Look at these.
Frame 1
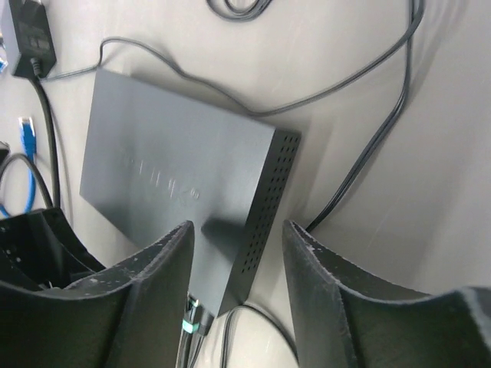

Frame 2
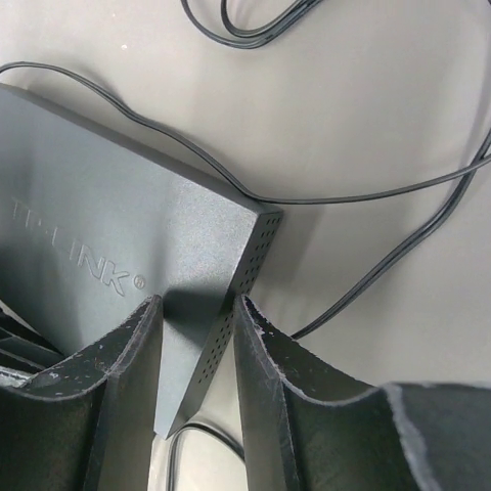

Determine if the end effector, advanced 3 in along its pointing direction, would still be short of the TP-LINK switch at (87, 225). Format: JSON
{"result": false}
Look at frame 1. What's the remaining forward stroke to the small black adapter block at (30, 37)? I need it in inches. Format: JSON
{"result_in": 8.9}
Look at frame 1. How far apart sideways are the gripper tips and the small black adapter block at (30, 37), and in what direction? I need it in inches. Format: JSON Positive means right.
{"right_in": -8.3}
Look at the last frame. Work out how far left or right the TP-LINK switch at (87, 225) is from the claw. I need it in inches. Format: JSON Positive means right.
{"right_in": -1.9}
